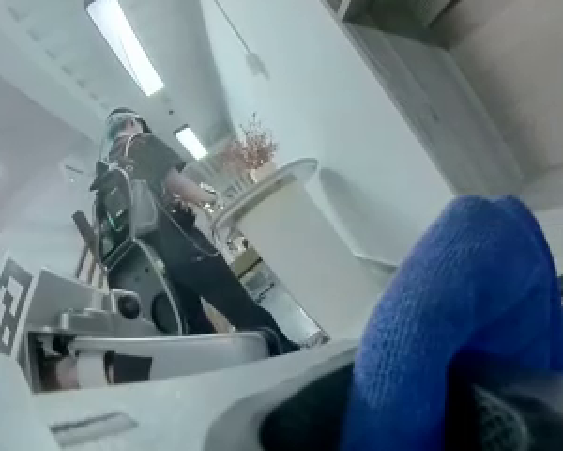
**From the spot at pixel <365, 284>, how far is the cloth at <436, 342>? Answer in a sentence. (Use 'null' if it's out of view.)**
It's about 108.9 centimetres.

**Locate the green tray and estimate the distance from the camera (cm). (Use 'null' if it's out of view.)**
null

